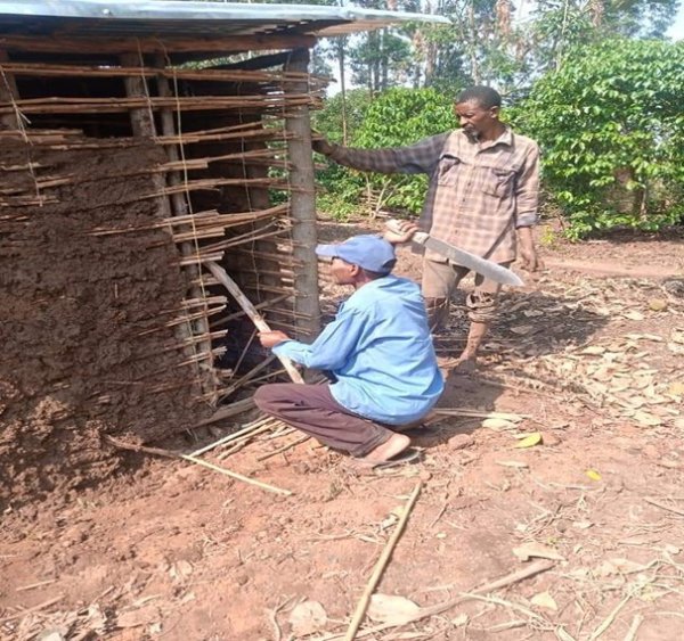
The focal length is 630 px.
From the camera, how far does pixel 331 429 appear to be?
3.74m

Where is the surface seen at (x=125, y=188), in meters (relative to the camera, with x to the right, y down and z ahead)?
(-1.21, -0.74, 3.53)

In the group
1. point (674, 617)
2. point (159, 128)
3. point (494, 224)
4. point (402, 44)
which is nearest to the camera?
point (674, 617)

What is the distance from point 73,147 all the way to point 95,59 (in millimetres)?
1266

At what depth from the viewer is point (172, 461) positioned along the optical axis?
3.91m

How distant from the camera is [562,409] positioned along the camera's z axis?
14.8 ft

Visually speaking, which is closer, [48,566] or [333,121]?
[48,566]

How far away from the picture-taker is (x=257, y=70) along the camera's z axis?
434 cm

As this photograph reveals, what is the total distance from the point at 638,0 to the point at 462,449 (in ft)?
88.1

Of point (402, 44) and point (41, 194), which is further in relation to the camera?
point (402, 44)

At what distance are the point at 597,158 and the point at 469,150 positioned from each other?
242 inches

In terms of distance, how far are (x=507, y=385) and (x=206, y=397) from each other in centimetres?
232

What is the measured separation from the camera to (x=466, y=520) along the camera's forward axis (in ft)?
10.7

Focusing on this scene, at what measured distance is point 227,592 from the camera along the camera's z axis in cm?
280

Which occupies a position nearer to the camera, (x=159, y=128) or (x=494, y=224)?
(x=159, y=128)

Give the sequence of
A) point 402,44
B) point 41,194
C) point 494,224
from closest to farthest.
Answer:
point 41,194
point 494,224
point 402,44

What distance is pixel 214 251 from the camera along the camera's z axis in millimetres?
3941

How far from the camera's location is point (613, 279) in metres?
8.01

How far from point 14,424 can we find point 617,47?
34.4 ft

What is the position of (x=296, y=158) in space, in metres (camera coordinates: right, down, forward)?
(-0.30, -1.08, 4.23)

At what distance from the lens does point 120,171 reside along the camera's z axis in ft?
11.4

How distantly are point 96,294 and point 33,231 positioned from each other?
463 millimetres

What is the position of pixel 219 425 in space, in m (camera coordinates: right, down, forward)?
(-0.82, 0.70, 4.24)
